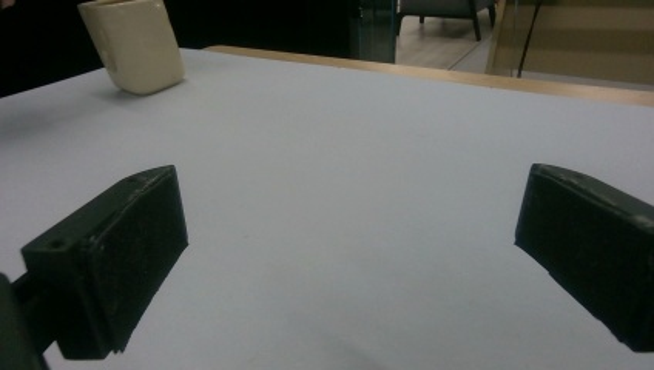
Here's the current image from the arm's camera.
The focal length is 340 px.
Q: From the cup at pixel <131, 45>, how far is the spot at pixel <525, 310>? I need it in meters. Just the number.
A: 0.471
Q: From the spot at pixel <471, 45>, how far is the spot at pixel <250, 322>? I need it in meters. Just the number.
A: 3.410
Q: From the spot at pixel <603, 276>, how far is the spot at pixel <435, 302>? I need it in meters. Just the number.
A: 0.104
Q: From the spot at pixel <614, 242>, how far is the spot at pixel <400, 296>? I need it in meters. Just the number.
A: 0.115
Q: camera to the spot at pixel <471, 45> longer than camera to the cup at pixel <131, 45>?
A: Yes.
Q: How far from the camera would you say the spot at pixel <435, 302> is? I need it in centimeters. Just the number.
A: 16.4
